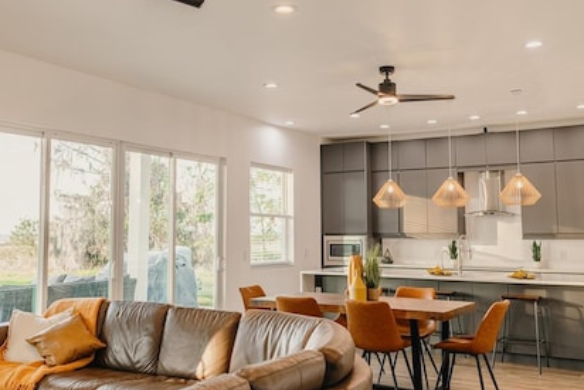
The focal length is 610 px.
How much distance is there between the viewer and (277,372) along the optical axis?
223cm

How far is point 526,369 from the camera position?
6116mm

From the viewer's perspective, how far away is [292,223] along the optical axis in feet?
29.2

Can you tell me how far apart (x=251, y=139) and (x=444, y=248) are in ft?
11.1

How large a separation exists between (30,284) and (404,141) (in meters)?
5.94

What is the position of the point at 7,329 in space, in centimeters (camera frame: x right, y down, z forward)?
(-202, 96, 430)

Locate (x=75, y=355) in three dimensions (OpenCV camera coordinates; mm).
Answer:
(-1465, 1084, 4113)

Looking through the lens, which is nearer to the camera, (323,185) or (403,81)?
(403,81)

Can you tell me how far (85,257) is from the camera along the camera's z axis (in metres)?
5.72

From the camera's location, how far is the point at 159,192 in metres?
6.63

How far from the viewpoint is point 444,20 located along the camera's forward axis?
436 cm

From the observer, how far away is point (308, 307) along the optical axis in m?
5.22

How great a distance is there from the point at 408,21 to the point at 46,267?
3.66 meters

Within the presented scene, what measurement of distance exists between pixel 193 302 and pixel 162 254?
79cm

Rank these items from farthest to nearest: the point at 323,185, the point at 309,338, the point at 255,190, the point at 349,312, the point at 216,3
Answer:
the point at 323,185 > the point at 255,190 > the point at 349,312 > the point at 216,3 > the point at 309,338

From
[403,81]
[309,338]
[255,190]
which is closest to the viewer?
[309,338]

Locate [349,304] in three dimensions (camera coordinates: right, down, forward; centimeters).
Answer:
(45, 85, 481)

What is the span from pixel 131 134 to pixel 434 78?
122 inches

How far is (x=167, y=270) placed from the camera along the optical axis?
22.0 feet

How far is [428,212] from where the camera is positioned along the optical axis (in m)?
9.05

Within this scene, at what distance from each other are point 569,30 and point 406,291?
9.07 feet

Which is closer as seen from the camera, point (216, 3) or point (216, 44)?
point (216, 3)

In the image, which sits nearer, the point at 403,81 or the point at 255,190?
the point at 403,81
